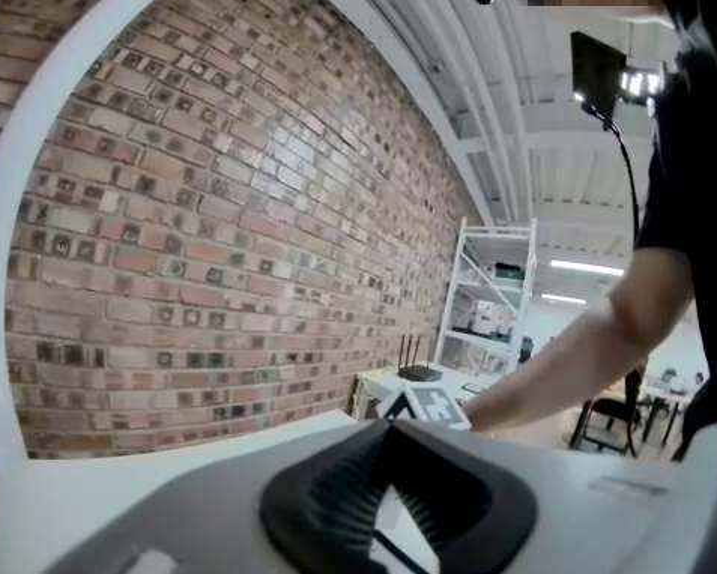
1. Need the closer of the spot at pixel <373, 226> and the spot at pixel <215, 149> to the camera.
the spot at pixel <215, 149>
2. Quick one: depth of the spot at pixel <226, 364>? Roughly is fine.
roughly 61 centimetres
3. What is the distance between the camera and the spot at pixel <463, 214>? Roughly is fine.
roughly 208 centimetres
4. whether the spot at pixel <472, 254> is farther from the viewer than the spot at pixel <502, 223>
nope
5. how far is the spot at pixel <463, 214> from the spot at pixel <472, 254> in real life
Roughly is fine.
roughly 42 centimetres
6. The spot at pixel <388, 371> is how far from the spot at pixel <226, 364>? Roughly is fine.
roughly 85 centimetres
